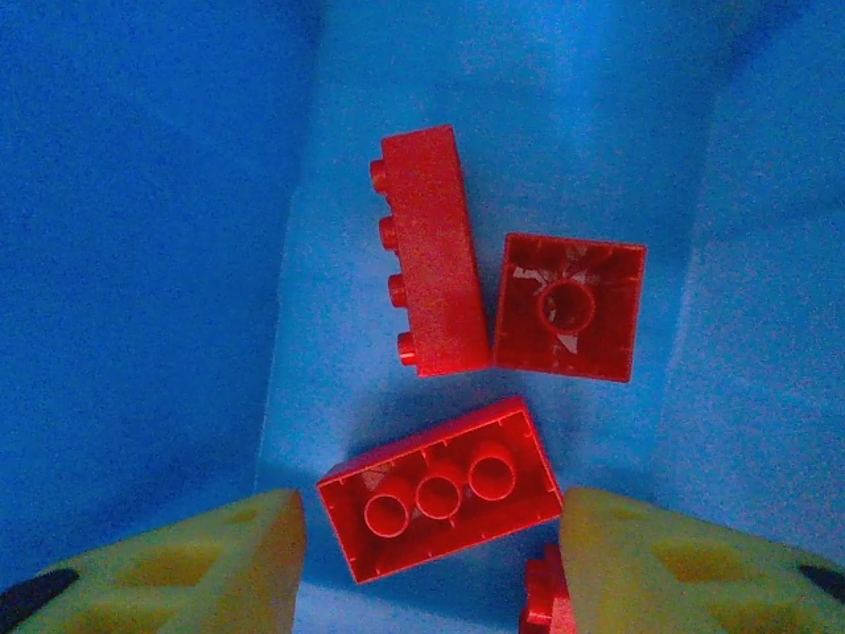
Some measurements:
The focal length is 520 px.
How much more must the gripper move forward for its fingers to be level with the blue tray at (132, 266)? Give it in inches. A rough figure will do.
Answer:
1 in or so.
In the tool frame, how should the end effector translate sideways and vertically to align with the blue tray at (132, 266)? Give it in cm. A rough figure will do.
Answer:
Shift 6 cm left and 4 cm up.
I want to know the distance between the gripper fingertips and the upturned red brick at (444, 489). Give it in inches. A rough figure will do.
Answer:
Estimated at 2 in.
